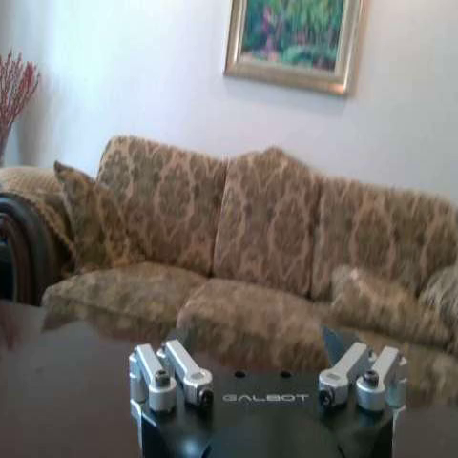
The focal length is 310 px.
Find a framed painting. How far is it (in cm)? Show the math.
Position in the image: (297, 43)
Endpoints: (230, 28), (355, 48)
Apparent span = √((355 − 230)² + (48 − 28)²) = 127 px
Actual span ≈ 80.7 cm
Depth = focal length × actual span / apparent span = 310 × 80.7 / 127 = 197.0 cm
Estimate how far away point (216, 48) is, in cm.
206.7
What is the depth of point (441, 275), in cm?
159.7
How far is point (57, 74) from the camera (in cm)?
218.7
